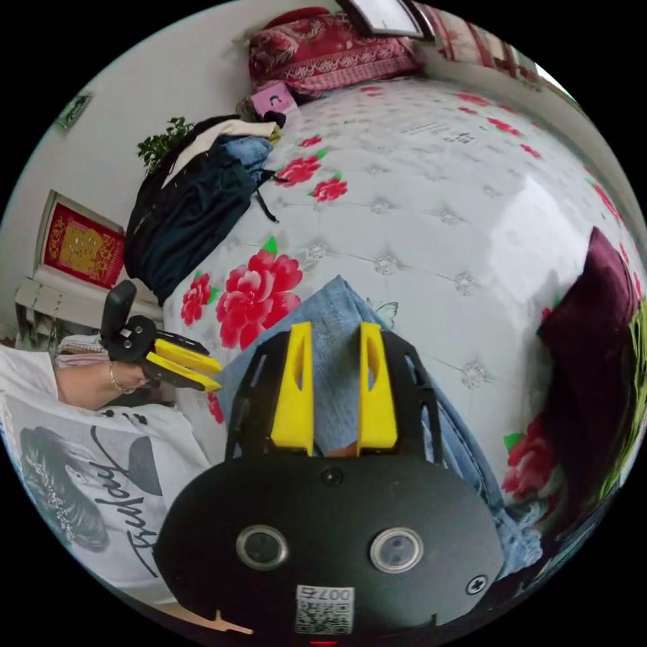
The front-to-back separation from the spot at pixel (439, 265) back to the spot at pixel (294, 180) is 139 millimeters.
In this photo, of the spot at pixel (468, 193) and the spot at pixel (178, 270), the more distant one is the spot at pixel (178, 270).
The camera's distance to the spot at pixel (266, 185) is greater than its distance to the spot at pixel (321, 270) by 119 millimeters.
